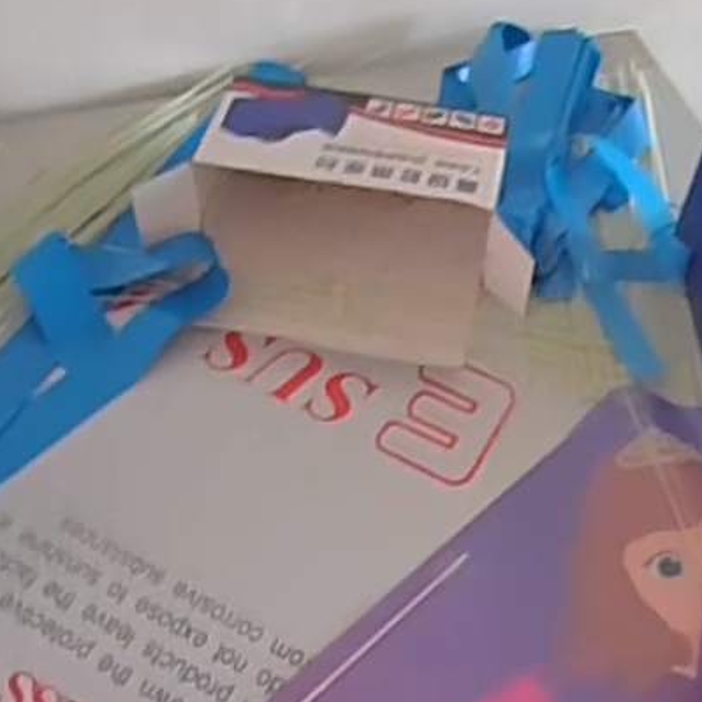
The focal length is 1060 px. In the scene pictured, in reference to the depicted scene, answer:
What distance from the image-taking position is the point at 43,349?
72.1cm

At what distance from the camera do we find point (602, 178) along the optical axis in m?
0.81

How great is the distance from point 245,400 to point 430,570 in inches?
6.74

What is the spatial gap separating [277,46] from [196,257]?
26.5 cm

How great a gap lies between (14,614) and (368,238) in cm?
34.3

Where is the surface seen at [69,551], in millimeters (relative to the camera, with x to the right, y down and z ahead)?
(-164, 117, 631)

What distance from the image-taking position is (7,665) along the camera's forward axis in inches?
23.03

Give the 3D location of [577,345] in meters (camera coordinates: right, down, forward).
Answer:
(0.154, -0.004, 0.715)

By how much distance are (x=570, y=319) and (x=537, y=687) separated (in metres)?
0.27

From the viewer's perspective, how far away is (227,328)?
2.403 ft

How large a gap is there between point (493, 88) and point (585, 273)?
0.21 metres

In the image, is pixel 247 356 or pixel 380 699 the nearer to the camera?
pixel 380 699

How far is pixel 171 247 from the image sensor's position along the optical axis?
750mm

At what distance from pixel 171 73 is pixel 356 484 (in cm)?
44.0

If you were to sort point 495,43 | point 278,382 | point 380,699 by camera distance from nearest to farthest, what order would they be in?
point 380,699 → point 278,382 → point 495,43

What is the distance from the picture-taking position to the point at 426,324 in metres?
0.74

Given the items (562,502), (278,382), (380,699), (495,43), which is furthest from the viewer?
(495,43)

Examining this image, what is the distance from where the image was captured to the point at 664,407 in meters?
0.70

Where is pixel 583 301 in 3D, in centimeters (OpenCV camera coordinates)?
(16.4, -3.5, 73.9)

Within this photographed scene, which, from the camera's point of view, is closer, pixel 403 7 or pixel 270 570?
pixel 270 570

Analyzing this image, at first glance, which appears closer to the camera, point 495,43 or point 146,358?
point 146,358

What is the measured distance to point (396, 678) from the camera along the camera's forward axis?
1.866 ft

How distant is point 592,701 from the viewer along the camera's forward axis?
565 mm
